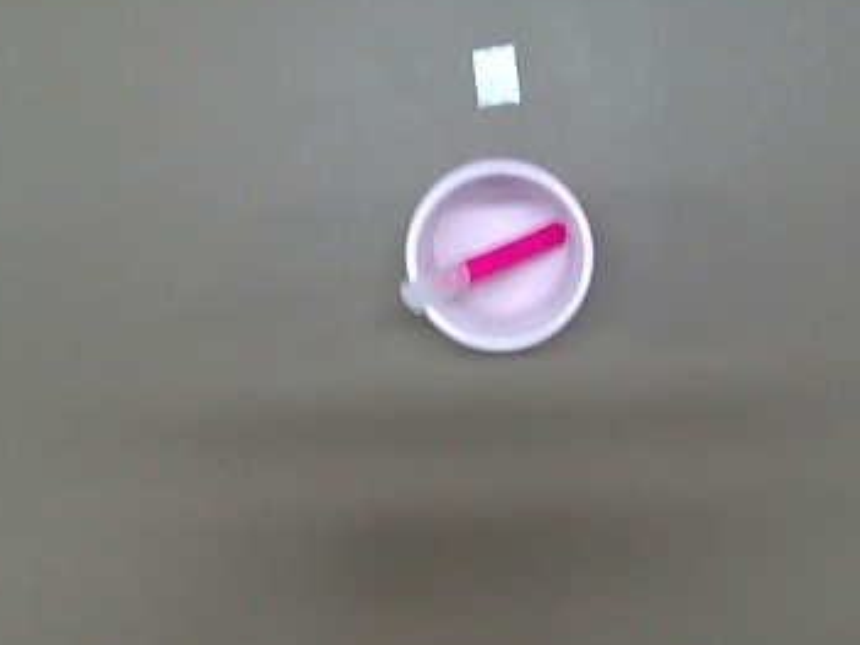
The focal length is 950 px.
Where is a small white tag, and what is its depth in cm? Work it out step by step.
Location: (501, 72)
Edges: (492, 47), (499, 106)
Size in pixels = √((499 - 492)² + (106 - 47)²) = 59 px
Real size ≈ 3.2 cm
Distance from the camera = focal length · real size / size in pixels = 950 · 3.2 / 59 = 51.5 cm
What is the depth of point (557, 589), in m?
0.575
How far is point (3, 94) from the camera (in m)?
0.545
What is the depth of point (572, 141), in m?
0.534
